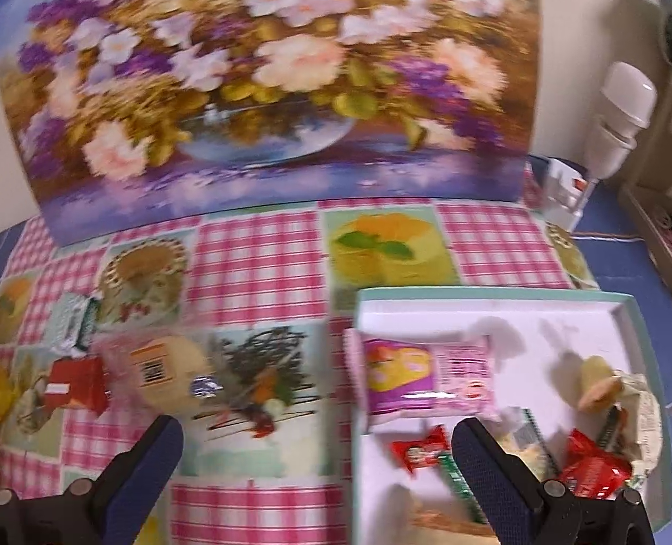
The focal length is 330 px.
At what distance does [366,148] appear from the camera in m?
0.296

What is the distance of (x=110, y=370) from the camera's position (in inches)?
8.62

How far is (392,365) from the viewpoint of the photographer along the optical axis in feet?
0.588

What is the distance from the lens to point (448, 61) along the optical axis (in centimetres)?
24.1

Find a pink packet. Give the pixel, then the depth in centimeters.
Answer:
(424,375), 17.5 centimeters

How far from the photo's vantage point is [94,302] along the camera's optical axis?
0.246 metres

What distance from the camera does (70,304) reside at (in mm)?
231

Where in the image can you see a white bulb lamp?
(617,114)

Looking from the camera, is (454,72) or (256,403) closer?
(256,403)

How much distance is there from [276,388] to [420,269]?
156 millimetres

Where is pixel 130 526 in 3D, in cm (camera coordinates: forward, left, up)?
(5.1, 5.3, -6.3)

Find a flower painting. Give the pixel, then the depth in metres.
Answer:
(265,73), 0.243 metres

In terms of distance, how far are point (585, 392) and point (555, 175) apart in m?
0.269

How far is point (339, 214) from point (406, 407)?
20.3cm

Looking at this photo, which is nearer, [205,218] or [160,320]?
[160,320]

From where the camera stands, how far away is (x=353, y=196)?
1.071 ft

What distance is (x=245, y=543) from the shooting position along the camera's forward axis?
148 mm

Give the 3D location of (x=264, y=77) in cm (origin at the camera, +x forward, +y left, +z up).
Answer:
(24.5, 5.9, 17.6)

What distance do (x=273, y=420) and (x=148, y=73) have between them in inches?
12.64

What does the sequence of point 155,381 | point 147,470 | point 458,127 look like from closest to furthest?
1. point 147,470
2. point 155,381
3. point 458,127
